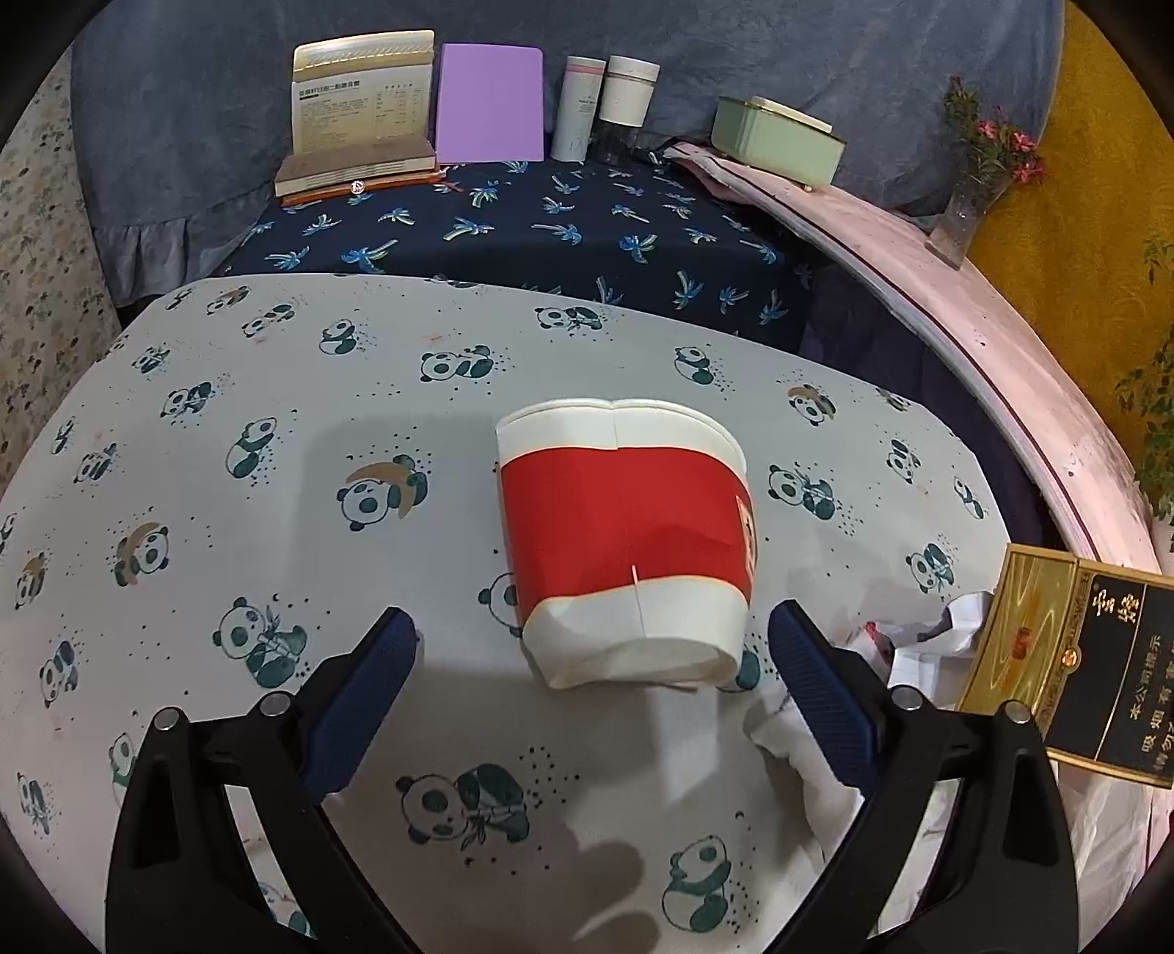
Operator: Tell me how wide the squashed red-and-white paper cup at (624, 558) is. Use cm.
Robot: 7.1 cm
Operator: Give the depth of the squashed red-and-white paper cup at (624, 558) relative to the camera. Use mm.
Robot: 105 mm
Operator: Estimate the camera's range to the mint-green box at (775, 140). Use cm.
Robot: 49.1 cm
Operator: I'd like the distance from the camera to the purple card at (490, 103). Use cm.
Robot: 48.4 cm
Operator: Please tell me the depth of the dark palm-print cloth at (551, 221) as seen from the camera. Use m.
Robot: 0.408 m
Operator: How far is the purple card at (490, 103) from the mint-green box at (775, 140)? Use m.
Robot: 0.424 m
